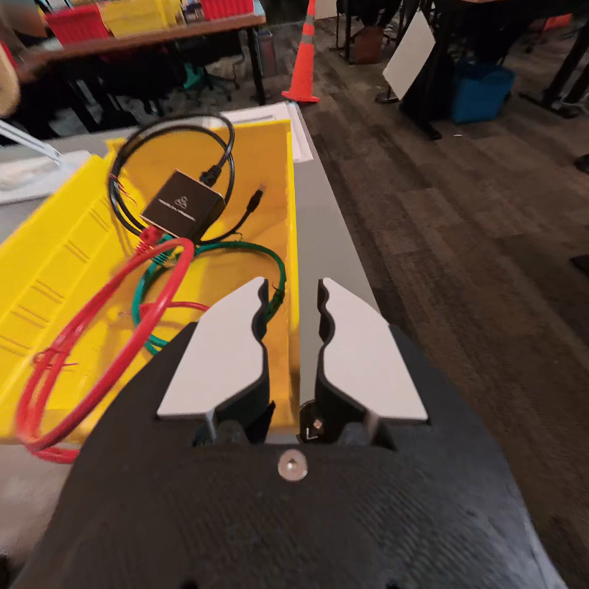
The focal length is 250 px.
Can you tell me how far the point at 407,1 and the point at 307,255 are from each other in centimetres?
463.0

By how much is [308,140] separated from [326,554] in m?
0.537

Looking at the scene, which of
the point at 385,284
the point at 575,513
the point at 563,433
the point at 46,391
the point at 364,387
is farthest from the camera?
the point at 385,284

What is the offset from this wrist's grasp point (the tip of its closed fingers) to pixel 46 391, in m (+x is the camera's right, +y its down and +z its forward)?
(-0.163, 0.071, 0.017)

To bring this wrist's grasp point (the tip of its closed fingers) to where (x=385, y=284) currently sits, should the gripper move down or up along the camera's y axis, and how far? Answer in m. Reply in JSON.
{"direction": "up", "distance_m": 0.039}

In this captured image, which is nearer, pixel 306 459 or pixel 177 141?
pixel 306 459

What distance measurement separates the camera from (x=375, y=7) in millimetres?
3135

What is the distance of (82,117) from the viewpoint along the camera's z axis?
65.86 inches

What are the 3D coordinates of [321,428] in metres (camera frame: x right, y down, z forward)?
(0.020, 0.098, 0.181)

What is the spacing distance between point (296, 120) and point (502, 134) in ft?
7.157

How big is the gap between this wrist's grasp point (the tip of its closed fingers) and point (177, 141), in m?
0.253

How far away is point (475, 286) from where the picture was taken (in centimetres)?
108.8

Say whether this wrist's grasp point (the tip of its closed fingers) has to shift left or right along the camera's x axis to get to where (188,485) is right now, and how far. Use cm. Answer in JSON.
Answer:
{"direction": "left", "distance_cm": 2.0}

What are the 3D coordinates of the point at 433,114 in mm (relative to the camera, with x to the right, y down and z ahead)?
(1131, -1465, 2013)

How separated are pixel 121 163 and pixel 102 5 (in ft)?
5.543

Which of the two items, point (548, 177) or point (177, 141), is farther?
point (548, 177)

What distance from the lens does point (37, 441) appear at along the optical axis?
115 millimetres

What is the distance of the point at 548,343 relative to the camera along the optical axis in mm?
915

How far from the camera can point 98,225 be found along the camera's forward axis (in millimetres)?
252

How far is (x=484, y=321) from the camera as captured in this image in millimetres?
987

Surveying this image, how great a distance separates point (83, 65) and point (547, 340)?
2533mm

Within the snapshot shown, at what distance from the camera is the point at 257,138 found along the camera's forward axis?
0.279 m

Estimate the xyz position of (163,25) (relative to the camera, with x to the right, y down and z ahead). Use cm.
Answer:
(-66.4, -135.9, 125.0)

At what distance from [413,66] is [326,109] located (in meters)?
0.828

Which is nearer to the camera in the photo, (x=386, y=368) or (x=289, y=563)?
(x=289, y=563)

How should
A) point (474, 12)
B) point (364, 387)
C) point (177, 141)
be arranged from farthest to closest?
point (474, 12) > point (177, 141) > point (364, 387)

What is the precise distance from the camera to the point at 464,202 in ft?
4.663
